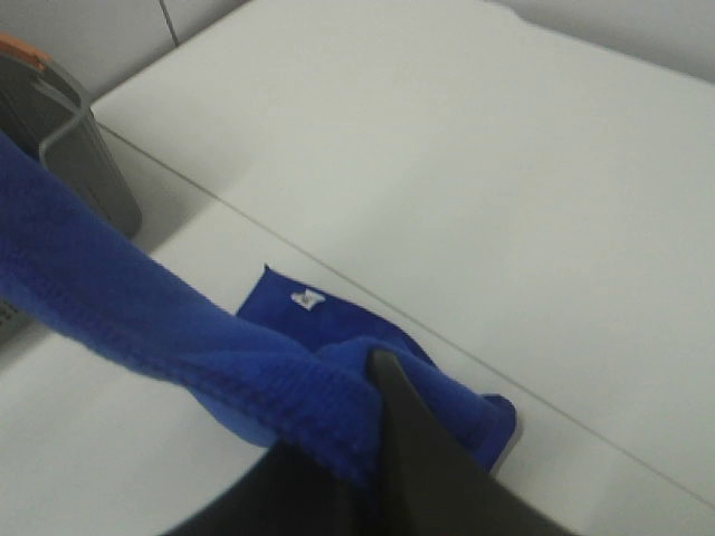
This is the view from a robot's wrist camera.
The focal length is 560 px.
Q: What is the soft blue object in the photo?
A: It is a piece of blue cloth.
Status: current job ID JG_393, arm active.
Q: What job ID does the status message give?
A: JG_393
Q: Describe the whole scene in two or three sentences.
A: A blue cloth lies bunched up on a pale surface, with part of it stretching up toward the left edge of the photo. Dark, blurry gripper fingers reach in from the bottom edge near the cloth. Part of a grey container with an orange piece at its rim shows at the upper left.
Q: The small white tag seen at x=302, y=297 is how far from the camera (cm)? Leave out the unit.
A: 60.7
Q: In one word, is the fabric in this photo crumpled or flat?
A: Crumpled
